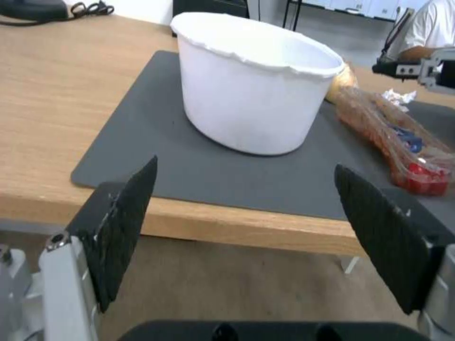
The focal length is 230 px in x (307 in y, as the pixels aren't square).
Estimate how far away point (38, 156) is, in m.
0.23
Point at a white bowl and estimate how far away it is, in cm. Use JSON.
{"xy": [256, 78], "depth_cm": 23.9}
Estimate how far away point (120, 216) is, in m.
0.09
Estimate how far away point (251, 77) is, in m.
0.24
